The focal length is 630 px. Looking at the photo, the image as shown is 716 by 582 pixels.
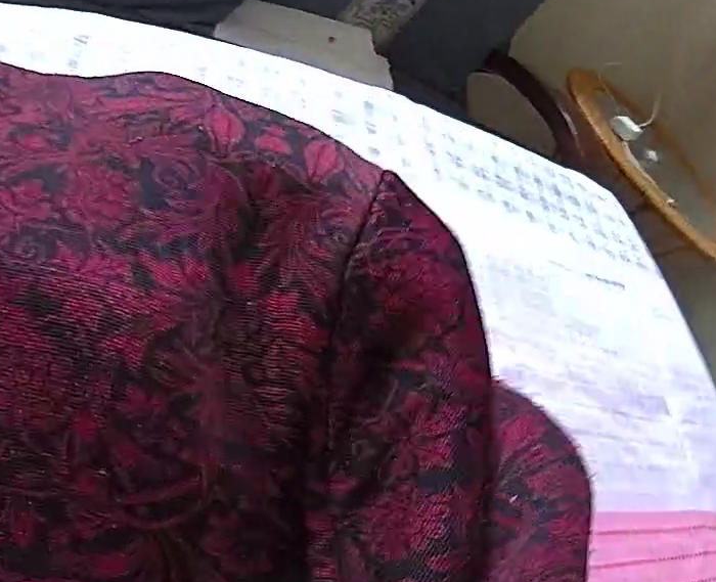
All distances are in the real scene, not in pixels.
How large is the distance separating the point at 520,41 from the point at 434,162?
3.819ft

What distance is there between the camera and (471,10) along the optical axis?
46.40 inches

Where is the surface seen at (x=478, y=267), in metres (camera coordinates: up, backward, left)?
(0.017, -0.411, -0.078)

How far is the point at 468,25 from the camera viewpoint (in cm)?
120.3

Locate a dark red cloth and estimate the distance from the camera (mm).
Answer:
(24, 409), 117 mm

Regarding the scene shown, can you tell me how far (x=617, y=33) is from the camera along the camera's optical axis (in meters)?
1.461

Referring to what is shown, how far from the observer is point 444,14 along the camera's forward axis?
1178 millimetres

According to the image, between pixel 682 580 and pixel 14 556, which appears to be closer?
pixel 14 556

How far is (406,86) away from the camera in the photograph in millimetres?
1234

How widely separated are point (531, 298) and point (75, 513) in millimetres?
361

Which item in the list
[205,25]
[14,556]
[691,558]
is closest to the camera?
[14,556]

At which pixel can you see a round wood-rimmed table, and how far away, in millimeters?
(650, 163), 1194 millimeters

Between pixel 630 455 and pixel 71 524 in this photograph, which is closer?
pixel 71 524

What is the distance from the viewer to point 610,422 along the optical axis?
40.0cm

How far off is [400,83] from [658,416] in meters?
0.948

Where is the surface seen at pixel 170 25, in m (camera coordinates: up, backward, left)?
(0.451, -0.943, 0.308)

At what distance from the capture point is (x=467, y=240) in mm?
425

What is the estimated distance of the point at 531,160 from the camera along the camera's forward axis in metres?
0.568

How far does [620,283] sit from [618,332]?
0.072 m
